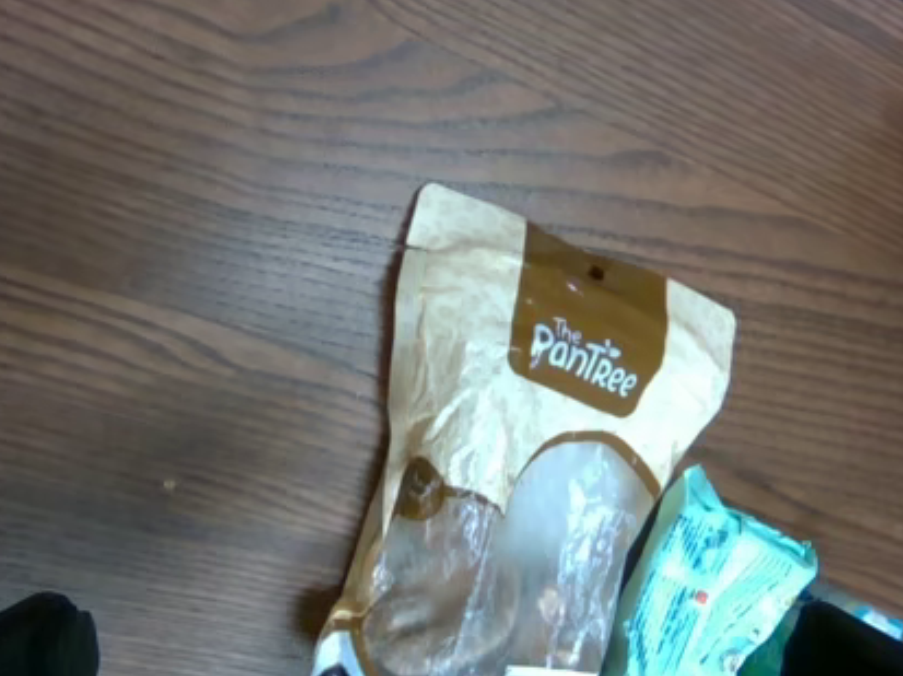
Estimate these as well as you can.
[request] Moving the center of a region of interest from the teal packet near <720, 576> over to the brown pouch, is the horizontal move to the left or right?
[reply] left
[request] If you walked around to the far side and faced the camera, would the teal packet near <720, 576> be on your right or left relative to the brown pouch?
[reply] left
